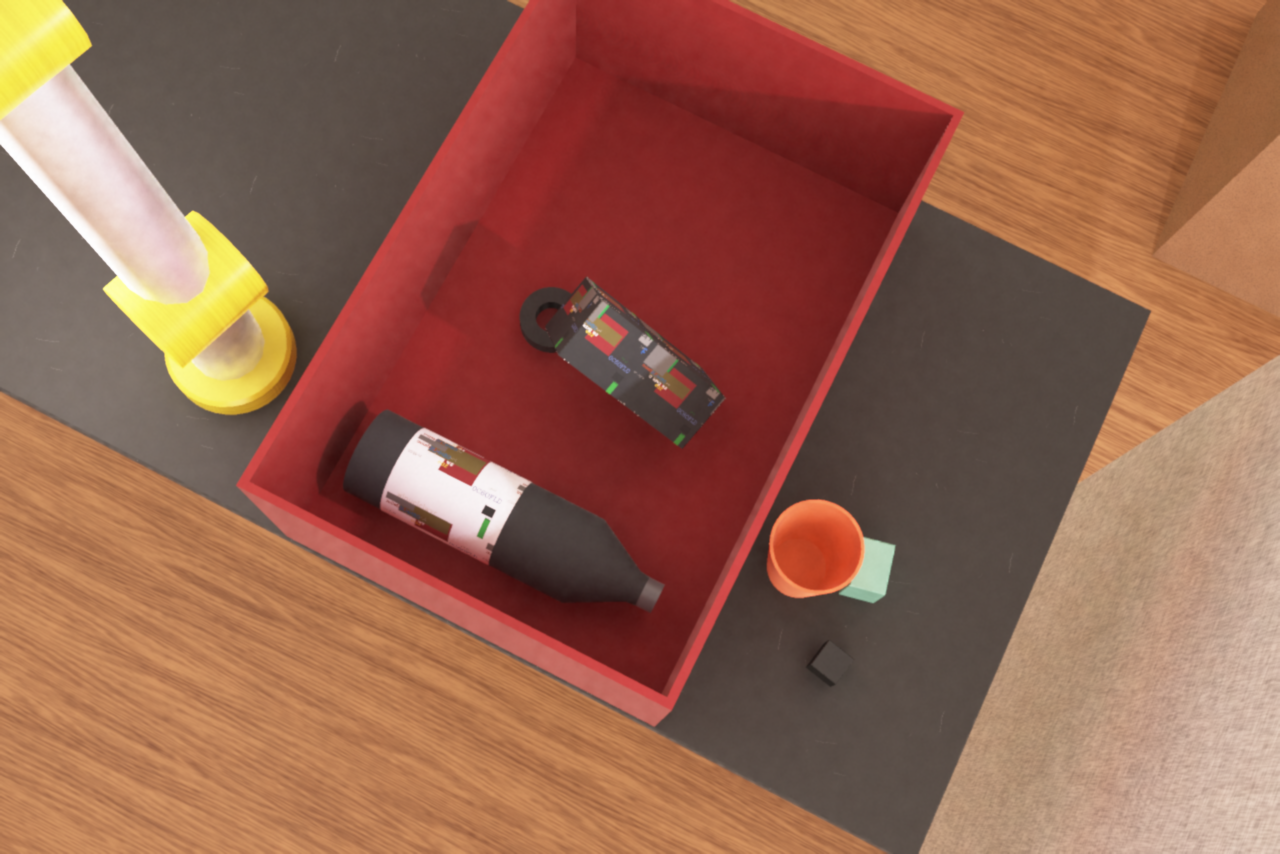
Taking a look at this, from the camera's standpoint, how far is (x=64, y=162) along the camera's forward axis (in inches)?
39.71

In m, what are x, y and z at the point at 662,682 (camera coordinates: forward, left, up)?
(1.349, -0.022, -0.244)

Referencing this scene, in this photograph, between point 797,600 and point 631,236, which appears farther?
point 631,236

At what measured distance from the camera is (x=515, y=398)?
1415 mm

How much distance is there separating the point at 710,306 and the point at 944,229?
266mm

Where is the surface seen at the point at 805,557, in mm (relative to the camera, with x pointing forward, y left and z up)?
(1387, -163, -128)

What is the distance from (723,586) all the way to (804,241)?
46.7cm

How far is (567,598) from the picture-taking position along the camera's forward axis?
4.291ft

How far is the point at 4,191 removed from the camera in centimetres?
144.8

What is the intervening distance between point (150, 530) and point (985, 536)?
4.141 ft

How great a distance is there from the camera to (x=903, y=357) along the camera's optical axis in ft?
4.76

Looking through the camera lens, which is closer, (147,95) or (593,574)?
(593,574)

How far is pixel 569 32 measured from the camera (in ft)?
4.75

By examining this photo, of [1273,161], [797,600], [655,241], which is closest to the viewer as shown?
[797,600]

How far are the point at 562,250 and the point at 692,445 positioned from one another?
0.25 m

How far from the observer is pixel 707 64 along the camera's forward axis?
55.28 inches

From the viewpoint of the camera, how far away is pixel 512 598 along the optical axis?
136.2 cm
